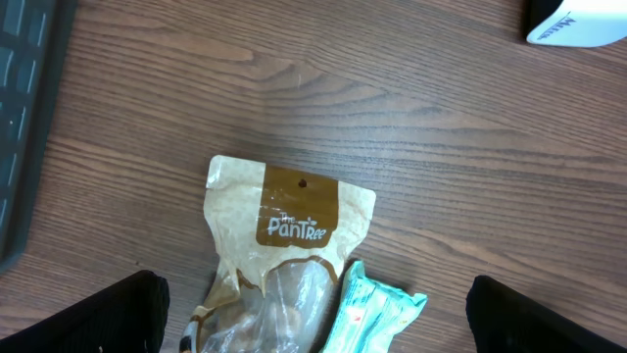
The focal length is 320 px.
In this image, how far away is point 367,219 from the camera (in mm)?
301

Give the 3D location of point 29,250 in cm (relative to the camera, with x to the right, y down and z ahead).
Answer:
(-26.2, 6.7, 28.9)

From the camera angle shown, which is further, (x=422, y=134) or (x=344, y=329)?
(x=422, y=134)

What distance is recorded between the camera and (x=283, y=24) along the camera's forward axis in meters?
0.29

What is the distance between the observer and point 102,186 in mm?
291

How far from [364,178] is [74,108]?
0.27 meters

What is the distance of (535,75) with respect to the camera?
0.31 metres

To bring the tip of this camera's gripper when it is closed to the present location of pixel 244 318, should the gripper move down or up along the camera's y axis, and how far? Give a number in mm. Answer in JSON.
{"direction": "down", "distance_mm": 84}

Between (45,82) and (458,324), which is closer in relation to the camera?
(45,82)

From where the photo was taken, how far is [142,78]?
0.29 metres

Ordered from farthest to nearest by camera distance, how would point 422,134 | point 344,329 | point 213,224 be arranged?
point 422,134
point 344,329
point 213,224

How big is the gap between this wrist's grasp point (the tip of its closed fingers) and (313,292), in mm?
197

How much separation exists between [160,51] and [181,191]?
0.13 m

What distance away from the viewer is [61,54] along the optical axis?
0.28 metres

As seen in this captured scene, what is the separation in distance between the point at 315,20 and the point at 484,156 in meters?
0.21

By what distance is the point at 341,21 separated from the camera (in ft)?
0.98

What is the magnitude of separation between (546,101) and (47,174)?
18.89 inches

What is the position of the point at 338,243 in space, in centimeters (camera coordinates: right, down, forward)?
(2.1, 5.8, 28.0)

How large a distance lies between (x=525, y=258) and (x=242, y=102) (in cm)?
31.9

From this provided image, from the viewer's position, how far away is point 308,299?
27.9 centimetres

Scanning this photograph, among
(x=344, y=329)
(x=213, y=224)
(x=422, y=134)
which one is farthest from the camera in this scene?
(x=422, y=134)

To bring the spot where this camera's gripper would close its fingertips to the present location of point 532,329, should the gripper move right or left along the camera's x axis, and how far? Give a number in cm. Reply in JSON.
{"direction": "right", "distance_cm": 4.9}

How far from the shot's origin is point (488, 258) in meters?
0.32

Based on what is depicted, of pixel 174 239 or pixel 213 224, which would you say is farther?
pixel 174 239

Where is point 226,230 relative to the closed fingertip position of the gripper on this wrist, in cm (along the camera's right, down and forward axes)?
(-6.7, 0.7, 15.0)

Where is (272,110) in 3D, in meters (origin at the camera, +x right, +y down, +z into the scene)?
(-0.039, -0.063, 0.297)

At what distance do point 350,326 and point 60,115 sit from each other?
322mm
